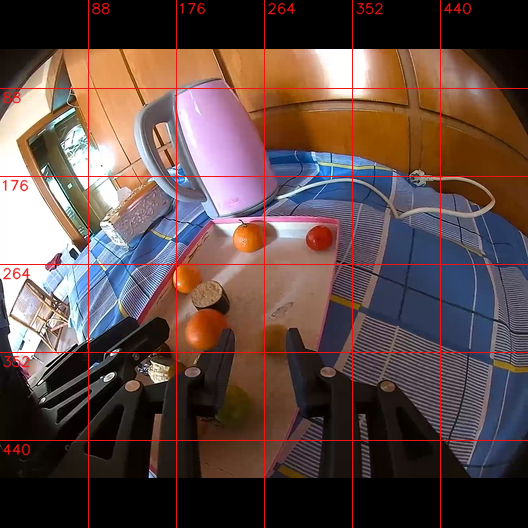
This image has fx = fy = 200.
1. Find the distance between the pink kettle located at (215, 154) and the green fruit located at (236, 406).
300 millimeters
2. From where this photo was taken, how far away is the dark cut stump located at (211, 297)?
Roughly 194 millimeters from the viewpoint.
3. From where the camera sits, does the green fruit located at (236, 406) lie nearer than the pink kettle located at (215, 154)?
yes
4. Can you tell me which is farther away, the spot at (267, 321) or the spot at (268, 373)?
It's the spot at (267, 321).
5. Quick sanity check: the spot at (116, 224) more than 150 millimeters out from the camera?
yes
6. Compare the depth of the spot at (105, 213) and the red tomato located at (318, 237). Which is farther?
That's the spot at (105, 213).
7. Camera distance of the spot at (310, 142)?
That's 355 millimeters.
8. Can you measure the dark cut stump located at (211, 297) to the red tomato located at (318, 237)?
It comes to 132 millimeters.
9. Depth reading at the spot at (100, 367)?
I'd say 73 millimeters.
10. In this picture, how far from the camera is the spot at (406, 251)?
Around 194 millimeters.
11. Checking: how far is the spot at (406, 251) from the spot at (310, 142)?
Just about 315 millimeters.
